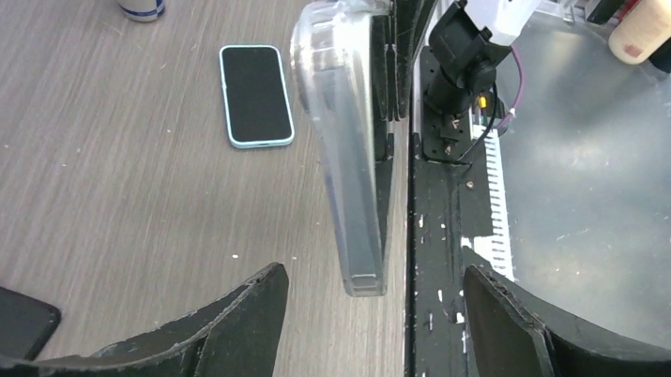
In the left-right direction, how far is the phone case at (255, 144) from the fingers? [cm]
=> Left: 15.6 centimeters
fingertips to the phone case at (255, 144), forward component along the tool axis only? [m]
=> 0.300 meters
